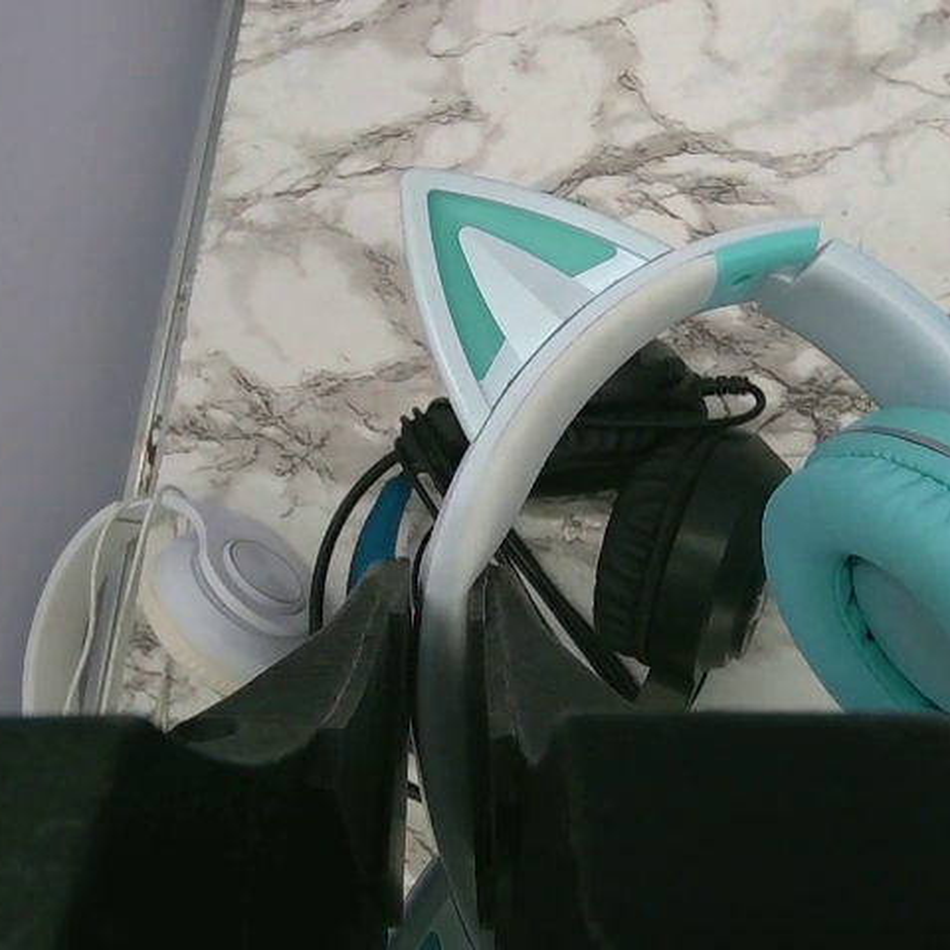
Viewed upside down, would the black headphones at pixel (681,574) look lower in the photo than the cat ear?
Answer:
no
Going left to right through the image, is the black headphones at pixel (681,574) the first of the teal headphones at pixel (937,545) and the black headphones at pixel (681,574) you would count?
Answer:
yes
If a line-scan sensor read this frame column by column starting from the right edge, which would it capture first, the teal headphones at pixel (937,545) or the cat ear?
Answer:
the teal headphones
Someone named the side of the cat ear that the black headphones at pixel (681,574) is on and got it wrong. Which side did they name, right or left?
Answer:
left
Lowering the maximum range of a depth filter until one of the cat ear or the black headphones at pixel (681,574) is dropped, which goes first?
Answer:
the black headphones
